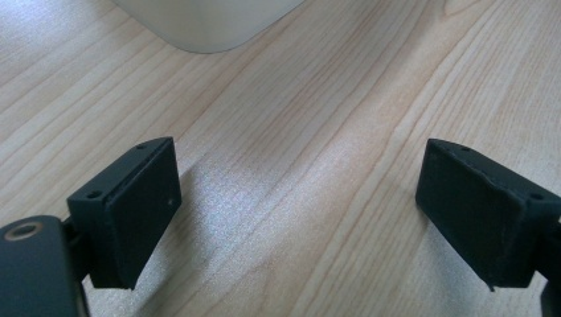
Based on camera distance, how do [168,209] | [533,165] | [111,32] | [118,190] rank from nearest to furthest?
[118,190], [168,209], [533,165], [111,32]

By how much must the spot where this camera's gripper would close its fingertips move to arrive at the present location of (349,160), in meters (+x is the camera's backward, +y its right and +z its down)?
(0.002, 0.017, -0.001)

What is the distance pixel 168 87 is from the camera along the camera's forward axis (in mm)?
123

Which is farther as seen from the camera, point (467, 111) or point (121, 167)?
point (467, 111)

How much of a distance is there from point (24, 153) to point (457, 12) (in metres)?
0.204

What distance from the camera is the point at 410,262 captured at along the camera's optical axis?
0.310 ft

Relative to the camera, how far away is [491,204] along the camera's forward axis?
0.208ft

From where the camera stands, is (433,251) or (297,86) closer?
(433,251)

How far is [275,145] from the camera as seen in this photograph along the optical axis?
11.2 centimetres

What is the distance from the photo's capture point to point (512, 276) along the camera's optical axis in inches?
2.42

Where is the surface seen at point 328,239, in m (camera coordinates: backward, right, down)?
(-0.097, 0.016, 0.028)

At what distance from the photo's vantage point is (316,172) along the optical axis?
107 millimetres

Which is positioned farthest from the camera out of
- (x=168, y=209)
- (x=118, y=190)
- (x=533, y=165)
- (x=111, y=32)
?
(x=111, y=32)

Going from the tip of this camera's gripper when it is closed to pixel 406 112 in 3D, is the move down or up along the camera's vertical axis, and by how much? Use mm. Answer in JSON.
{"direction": "up", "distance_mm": 21}

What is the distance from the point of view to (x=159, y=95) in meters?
0.122

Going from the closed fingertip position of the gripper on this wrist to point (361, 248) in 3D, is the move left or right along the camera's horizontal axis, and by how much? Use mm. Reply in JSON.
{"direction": "right", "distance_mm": 17}

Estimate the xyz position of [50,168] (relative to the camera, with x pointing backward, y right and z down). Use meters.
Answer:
(-0.108, -0.087, 0.004)

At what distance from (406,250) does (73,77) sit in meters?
0.152

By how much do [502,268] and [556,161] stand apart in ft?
0.258

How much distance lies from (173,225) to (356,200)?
65 mm

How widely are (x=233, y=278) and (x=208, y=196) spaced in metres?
0.030

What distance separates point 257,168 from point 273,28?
73mm

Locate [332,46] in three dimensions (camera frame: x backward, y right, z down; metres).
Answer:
(-0.133, 0.024, -0.052)

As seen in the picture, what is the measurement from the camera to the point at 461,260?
0.310 feet

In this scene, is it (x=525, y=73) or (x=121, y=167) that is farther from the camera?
(x=525, y=73)

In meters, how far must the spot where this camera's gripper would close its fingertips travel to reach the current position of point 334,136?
0.016

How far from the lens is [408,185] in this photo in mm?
105
